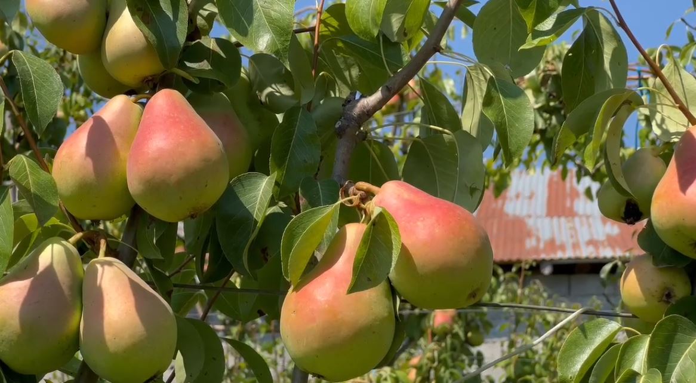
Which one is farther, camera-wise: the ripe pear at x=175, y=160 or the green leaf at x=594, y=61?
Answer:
the green leaf
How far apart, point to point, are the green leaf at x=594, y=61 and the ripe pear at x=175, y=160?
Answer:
39.3 cm
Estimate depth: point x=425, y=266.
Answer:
83.6 cm
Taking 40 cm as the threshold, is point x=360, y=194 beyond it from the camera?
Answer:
yes
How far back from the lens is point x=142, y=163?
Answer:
85.4 cm
